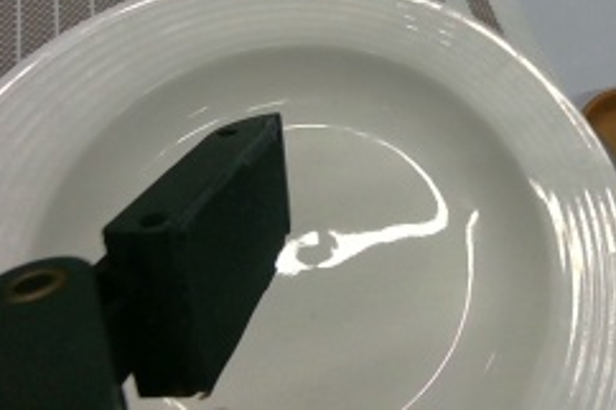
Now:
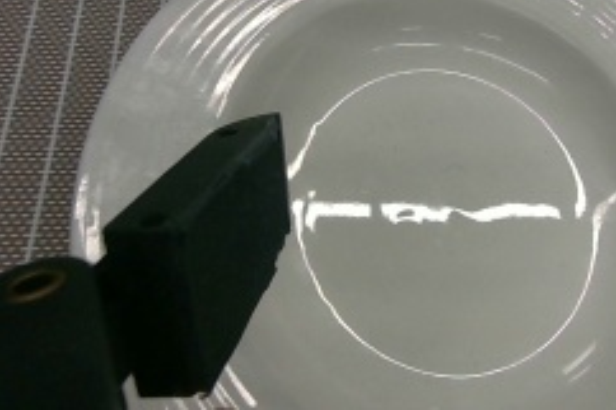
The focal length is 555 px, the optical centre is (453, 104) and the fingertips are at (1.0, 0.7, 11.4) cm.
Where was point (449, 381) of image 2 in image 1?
out of view
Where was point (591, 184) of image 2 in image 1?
[456, 203]
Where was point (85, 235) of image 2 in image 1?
out of view
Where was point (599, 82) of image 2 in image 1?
[447, 99]
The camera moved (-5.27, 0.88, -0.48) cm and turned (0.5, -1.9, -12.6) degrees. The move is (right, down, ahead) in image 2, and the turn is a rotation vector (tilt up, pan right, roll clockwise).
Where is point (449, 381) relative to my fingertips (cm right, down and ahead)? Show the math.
Match in image 1: out of view, so can't triangulate
Estimated depth ≈ 16.3 cm
Right of the camera = (x - centre x) × depth / focal length = (449 - 453) × 16.3 / 555 = -0.1 cm
Down from the camera = (y - centre y) × depth / focal length = (381 - 104) × 16.3 / 555 = 8.1 cm
Offset = (right, down, depth) - fingertips = (-0.1, 8.1, 16.3) - (1.0, 0.7, 11.4) = (-1.1, 7.4, 4.9) cm
Is that point where the fingertips would close? no
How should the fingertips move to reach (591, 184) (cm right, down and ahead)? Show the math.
Match in image 1: (456, 203)
Lens distortion: small
Without the rotation = (456, 203) rotated by (-0.5, 1.9, 12.6) degrees = (452, 208)
Parallax in x = 452 - 591 = -139 px
Pixels from centre = 452 - 453 = -1 px
Depth = (focal length × move right - pixels from centre × move ahead) / parallax = (555 × (-5.27) - (-1) × (-0.48)) / (-139) = (-2924.85 - 0.48) / (-139) = -2925.33 / (-139) = 21.0 cm
Right of the camera = (x - centre x) × depth / focal length = (591 - 453) × 21.0 / 555 = 5.2 cm
Down from the camera = (y - centre y) × depth / focal length = (184 - 104) × 21.0 / 555 = 3.0 cm
Offset = (right, down, depth) - fingertips = (5.2, 3.0, 21.0) - (1.0, 0.7, 11.4) = (4.2, 2.3, 9.6) cm
Is that point where the fingertips would close? no
